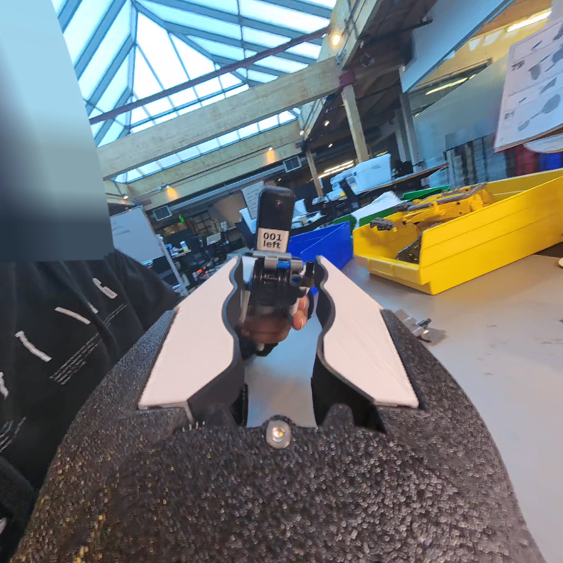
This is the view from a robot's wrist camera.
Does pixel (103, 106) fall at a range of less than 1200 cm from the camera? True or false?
True

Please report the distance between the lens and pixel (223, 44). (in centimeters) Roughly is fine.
Roughly 488 cm from the viewpoint.

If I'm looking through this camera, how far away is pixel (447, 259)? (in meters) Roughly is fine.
0.33 m or so.

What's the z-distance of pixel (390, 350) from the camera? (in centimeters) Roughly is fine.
8 cm, roughly.

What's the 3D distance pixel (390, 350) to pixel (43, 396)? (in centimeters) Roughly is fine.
Around 25 cm.

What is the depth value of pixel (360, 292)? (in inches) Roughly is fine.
4 in or so.

